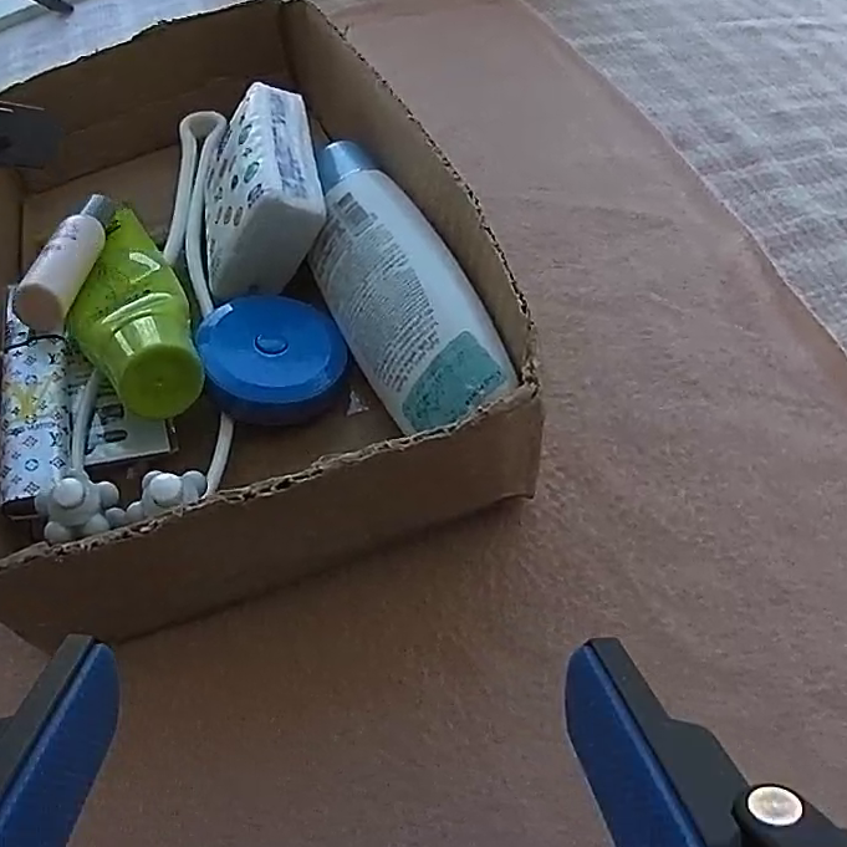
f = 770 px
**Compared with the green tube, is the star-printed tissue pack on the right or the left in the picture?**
Right

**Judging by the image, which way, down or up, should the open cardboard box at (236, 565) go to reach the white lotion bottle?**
Up

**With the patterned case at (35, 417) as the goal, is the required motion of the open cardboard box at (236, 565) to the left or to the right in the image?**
Left

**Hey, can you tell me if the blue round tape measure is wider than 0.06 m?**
No

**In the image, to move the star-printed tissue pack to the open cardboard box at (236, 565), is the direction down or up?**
Down

